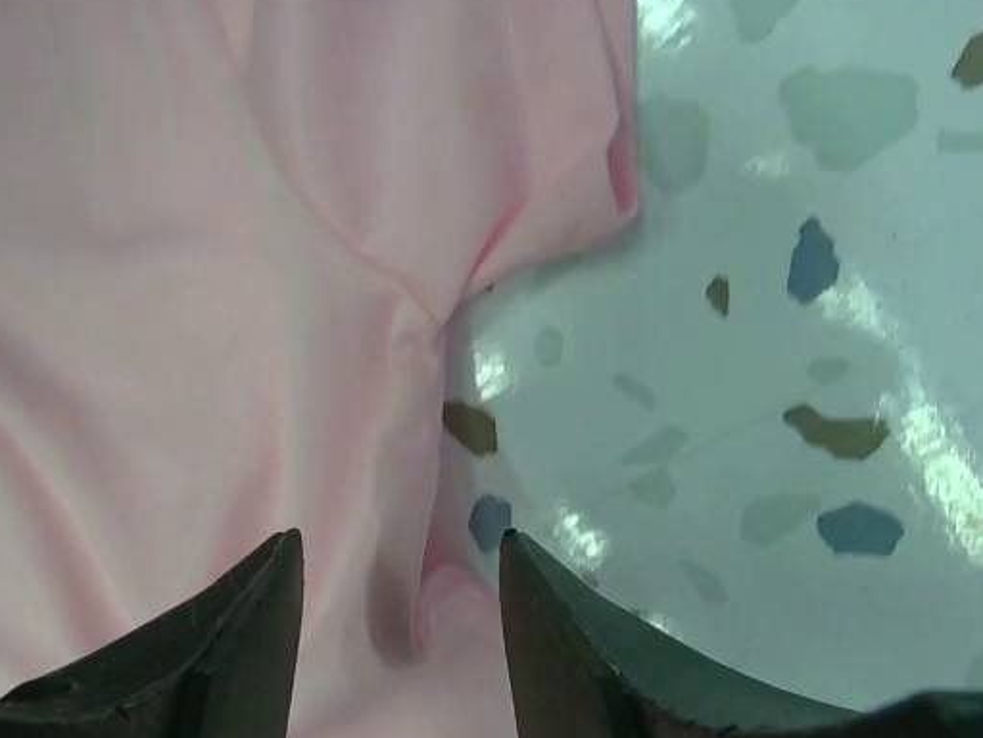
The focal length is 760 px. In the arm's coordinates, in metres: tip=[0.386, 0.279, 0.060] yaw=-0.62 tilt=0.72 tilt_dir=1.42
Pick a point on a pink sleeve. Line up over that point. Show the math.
Pink sleeve: at (450, 125)
Spot straight below the gripper: (468, 489)
Error right in the picture ≈ -0.005 m
Error up in the picture ≈ 0.085 m
Picture right, in the arm's axes = (cos(yaw), sin(yaw)) = (cos(-0.62), sin(-0.62)) = (0.814, -0.581)
Picture up, in the arm's axes = (-sin(yaw), cos(yaw)) = (0.581, 0.814)
Move = error right · picture right + error up · picture up = -0.005 · (0.814, -0.581) + 0.085 · (0.581, 0.814) = (0.045, 0.072) m
New position = tip + move = (0.386, 0.279) + (0.045, 0.072) = (0.431, 0.351) m
Distance to move = √(0.045² + 0.072²) = 0.085 m
Lined up before the move (within 0.02 m)? 0.085 ≥ 0.02, so no
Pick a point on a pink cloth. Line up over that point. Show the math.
Pink cloth: at (133, 254)
Spot straight below the gripper: (468, 489)
Error right in the picture ≈ -0.099 m
Error up in the picture ≈ 0.057 m
Picture right, in the arm's axes = (cos(yaw), sin(yaw)) = (cos(-0.62), sin(-0.62)) = (0.814, -0.581)
Picture up, in the arm's axes = (-sin(yaw), cos(yaw)) = (0.581, 0.814)
Move = error right · picture right + error up · picture up = -0.099 · (0.814, -0.581) + 0.057 · (0.581, 0.814) = (-0.047, 0.104) m
New position = tip + move = (0.386, 0.279) + (-0.047, 0.104) = (0.339, 0.383) m
Distance to move = √((-0.047)² + 0.104²) = 0.114 m
Lined up before the move (within 0.02 m)? 0.114 ≥ 0.02, so no
